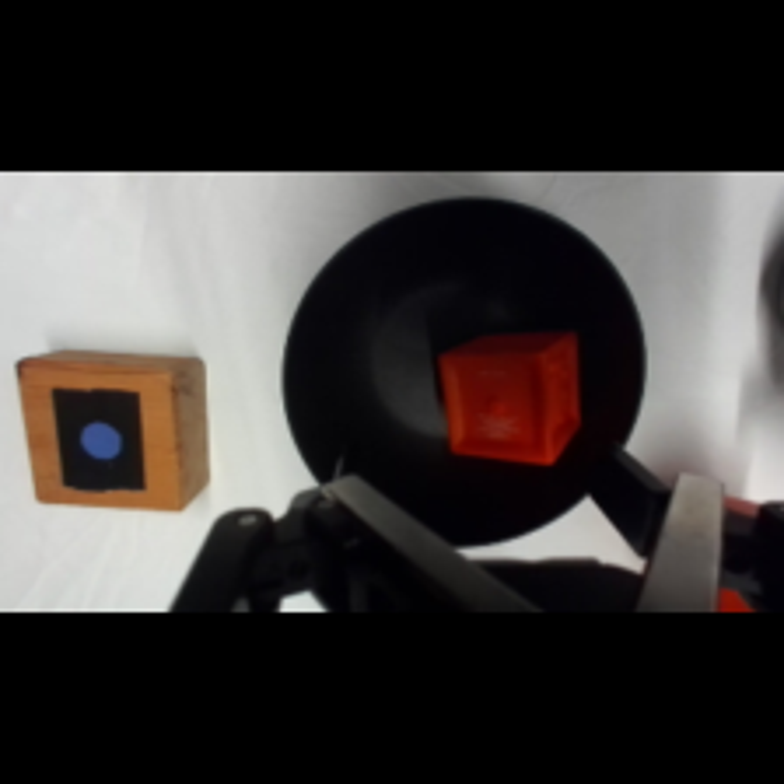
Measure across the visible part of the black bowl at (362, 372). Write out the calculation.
Physical size ≈ 17.3 cm
Edges: (312, 290), (625, 438)
Size in pixels = √((625 - 312)² + (438 - 290)²) = 346 px
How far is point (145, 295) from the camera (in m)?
0.259
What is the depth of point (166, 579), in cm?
30.8
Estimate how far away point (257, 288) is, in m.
0.258
